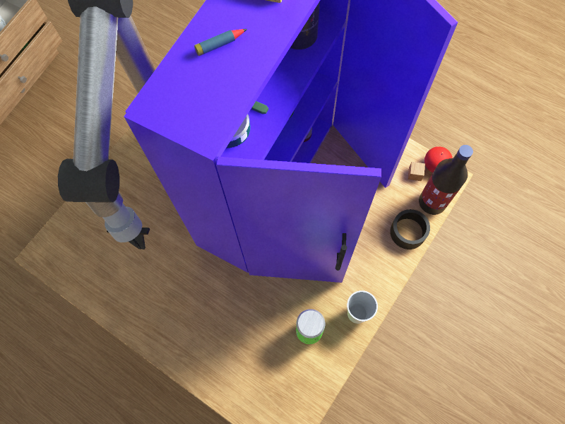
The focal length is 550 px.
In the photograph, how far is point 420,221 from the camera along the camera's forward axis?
143.4 cm

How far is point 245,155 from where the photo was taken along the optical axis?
3.397ft

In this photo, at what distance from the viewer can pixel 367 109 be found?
1305 mm

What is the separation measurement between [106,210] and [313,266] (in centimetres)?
50.6

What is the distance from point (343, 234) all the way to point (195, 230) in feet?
1.33

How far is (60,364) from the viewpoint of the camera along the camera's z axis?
1981 mm

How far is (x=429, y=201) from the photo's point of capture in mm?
1403

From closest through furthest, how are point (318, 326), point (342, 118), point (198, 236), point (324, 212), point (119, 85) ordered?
point (324, 212), point (318, 326), point (198, 236), point (342, 118), point (119, 85)

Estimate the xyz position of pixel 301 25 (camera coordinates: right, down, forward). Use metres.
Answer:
(0.031, -0.302, 0.885)

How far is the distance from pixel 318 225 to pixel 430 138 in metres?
1.42

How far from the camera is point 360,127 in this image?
140.2 centimetres

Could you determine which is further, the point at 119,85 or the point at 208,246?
the point at 119,85

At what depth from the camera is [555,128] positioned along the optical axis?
2.28 meters

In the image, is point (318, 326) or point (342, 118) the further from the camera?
point (342, 118)

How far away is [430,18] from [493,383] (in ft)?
4.82

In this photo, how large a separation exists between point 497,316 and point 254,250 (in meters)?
1.22

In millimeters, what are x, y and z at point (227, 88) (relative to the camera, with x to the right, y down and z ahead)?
(-85, -189, 837)

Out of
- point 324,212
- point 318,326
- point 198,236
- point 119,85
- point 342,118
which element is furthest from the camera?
point 119,85

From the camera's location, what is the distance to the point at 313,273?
133.2 centimetres

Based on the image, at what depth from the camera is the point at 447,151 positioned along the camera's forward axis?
1.46 metres

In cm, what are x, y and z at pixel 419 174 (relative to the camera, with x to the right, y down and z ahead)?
(36.8, -10.1, 146.4)

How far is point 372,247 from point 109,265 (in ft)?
2.26

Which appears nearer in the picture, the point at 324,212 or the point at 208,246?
the point at 324,212
